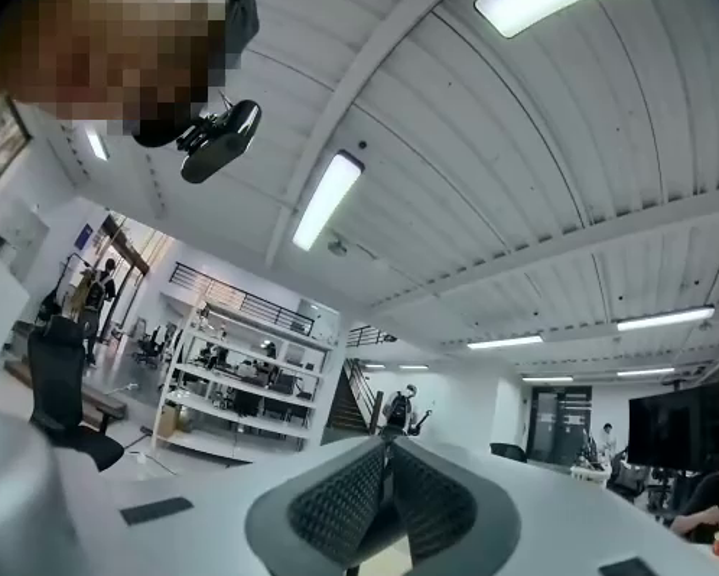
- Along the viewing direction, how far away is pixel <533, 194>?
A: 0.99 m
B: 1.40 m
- B: 1.40 m
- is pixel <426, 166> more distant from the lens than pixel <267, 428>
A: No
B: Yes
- A: No
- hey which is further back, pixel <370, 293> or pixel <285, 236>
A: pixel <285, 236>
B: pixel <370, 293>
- B: pixel <370, 293>
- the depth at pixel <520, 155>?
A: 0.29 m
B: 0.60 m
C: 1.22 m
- C: 1.22 m
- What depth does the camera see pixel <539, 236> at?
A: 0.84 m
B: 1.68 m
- B: 1.68 m
